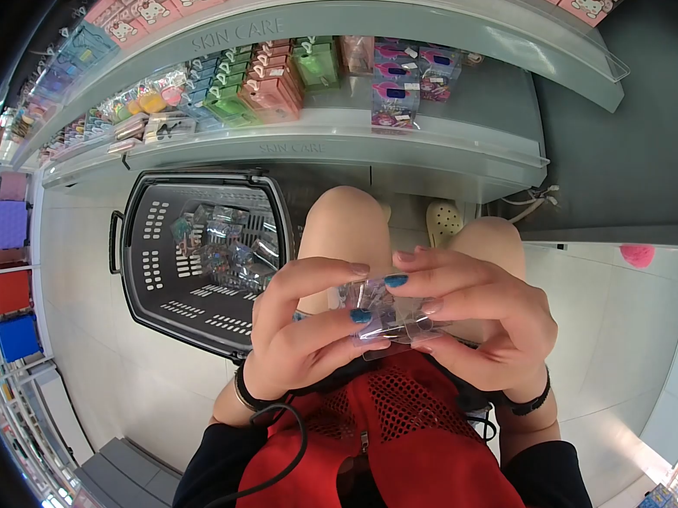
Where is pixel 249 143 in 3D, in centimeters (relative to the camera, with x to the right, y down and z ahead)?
(-18.0, -21.6, 47.2)

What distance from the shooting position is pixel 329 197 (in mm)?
352

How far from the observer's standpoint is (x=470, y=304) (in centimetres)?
11.3

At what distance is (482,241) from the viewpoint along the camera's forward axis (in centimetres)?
30.6

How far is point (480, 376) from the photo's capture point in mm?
137

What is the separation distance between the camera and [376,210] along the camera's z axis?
359mm

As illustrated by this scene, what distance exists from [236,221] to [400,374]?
2.456ft

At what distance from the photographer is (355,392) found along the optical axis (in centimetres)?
28.5

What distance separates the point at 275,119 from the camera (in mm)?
444

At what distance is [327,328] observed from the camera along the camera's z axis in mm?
128

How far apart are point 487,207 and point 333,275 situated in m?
0.811

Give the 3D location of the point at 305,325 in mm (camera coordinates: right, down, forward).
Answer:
(-17, 35, 127)

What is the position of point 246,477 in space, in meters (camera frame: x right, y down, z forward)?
(-0.096, 0.209, 0.175)

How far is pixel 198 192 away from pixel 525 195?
2.961 ft

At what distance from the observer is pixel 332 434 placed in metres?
0.239

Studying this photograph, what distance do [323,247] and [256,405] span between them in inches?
7.97
